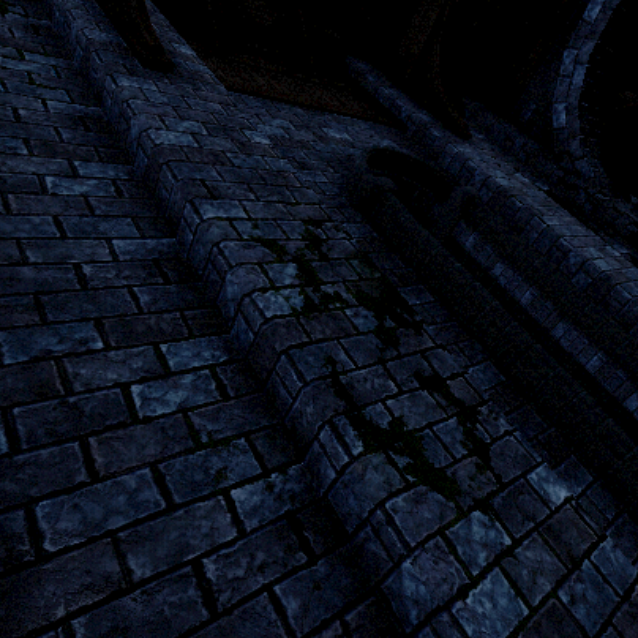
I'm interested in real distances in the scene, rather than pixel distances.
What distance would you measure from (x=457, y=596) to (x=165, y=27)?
508cm

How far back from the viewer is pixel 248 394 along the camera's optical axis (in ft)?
7.79

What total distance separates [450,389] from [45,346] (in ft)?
5.77

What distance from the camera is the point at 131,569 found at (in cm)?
173

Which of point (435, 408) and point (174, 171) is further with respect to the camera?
point (174, 171)

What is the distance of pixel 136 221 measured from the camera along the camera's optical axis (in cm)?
296

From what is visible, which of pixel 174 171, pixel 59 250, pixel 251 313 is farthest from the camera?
pixel 174 171

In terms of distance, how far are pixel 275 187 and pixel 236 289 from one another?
1.07 m

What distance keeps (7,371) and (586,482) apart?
9.31ft

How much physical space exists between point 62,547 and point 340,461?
91 centimetres

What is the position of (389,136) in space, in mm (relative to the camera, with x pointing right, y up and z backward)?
(888, 2272, -6016)

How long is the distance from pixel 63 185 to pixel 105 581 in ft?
7.00

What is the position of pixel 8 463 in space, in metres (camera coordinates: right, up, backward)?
(-0.98, -0.45, -1.83)

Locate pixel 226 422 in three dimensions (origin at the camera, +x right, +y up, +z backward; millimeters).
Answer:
(-366, -418, -2225)

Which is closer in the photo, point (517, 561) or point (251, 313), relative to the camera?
point (517, 561)

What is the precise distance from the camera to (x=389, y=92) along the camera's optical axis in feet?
21.5

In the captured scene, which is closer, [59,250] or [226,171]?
[59,250]

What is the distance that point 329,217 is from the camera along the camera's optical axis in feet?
10.7

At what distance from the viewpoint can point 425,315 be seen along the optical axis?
3.39 m

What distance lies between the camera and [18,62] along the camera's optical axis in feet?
12.4

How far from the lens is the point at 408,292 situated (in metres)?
3.51

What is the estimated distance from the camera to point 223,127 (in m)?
3.63

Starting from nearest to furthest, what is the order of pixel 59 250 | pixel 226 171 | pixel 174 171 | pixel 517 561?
pixel 517 561 < pixel 59 250 < pixel 174 171 < pixel 226 171
